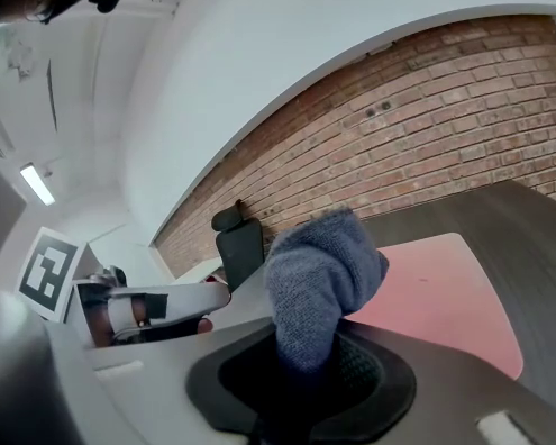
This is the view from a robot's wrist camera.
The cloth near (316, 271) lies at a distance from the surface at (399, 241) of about 19.9 inches.
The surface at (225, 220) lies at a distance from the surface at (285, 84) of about 36.7 inches.
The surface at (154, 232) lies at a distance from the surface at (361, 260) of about 131.3 inches.
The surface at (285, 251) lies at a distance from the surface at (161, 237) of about 145.6 inches.
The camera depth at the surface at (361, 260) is 3.4 inches.
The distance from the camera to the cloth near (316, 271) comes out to 3.2 inches.
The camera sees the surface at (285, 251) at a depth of 3.8 inches.
